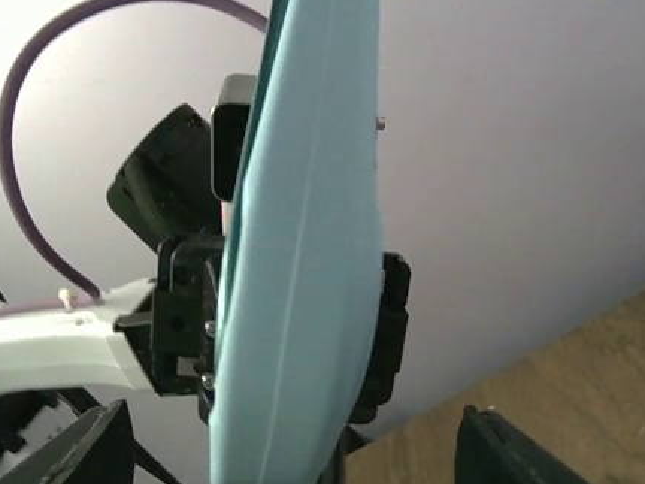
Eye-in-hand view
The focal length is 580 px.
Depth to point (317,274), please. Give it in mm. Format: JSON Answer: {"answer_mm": 64}
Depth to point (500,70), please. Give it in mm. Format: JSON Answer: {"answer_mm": 648}
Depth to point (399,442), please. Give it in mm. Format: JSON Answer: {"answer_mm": 723}
